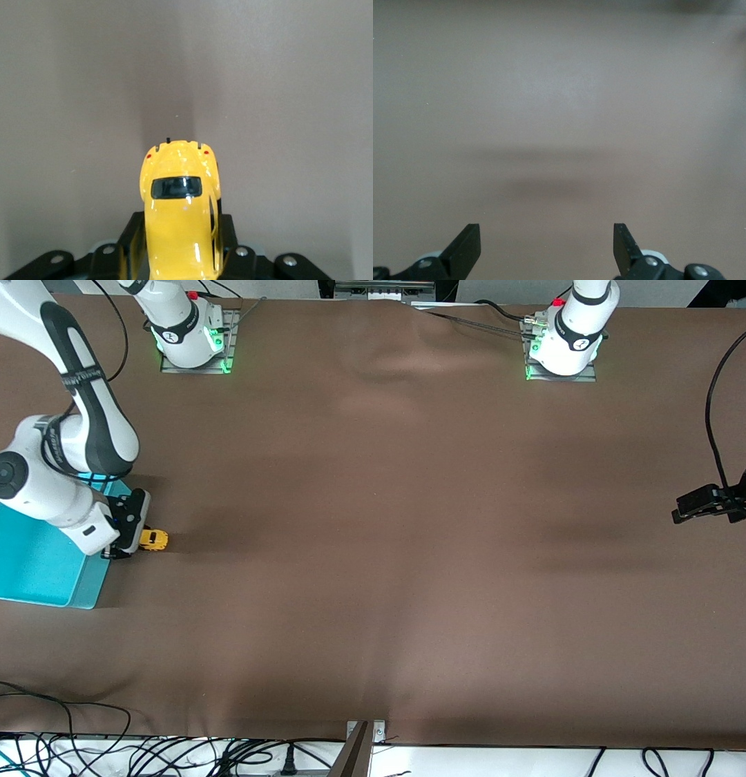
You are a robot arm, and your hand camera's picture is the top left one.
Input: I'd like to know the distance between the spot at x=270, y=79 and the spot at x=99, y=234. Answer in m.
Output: 0.220 metres
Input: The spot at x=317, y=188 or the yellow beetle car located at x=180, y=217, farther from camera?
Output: the spot at x=317, y=188
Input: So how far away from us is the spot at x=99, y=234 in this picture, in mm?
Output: 271 millimetres
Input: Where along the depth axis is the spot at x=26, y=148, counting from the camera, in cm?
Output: 26.6 centimetres
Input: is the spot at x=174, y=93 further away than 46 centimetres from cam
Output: no
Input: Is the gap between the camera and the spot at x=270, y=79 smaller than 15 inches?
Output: yes
